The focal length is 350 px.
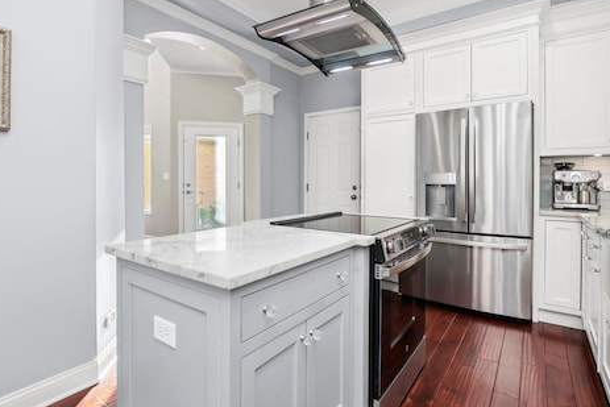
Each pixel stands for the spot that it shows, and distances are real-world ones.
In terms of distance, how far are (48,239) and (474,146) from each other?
10.3 ft

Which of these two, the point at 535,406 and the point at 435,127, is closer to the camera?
the point at 535,406

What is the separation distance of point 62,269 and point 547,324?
140 inches

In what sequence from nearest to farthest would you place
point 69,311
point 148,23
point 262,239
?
point 262,239, point 69,311, point 148,23

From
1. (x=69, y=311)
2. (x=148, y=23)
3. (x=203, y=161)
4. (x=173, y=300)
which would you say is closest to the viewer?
(x=173, y=300)

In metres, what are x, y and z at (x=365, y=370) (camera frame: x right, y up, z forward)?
(0.27, -0.75, 1.64)

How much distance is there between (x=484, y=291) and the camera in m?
3.10

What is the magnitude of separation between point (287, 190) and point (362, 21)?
3.27 metres

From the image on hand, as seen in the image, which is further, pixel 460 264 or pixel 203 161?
pixel 203 161

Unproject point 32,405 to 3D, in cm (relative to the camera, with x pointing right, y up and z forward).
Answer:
(-139, -102, 181)

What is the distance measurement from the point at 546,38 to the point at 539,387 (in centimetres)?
279

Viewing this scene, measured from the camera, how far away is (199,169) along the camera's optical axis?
6.26m

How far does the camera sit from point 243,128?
20.7 feet

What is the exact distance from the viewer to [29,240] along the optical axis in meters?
1.76

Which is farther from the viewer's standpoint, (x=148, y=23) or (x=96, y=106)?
(x=148, y=23)

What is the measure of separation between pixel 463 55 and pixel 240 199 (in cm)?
426

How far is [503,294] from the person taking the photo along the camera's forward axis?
119 inches

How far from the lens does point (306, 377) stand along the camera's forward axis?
1.34 m

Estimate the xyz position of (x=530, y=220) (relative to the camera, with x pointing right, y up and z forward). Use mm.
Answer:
(1826, -129, 2905)

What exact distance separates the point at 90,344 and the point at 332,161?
3417 mm

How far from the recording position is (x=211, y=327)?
1055 millimetres

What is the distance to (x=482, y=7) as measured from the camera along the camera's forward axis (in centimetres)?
322

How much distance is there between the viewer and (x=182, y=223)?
20.2 feet
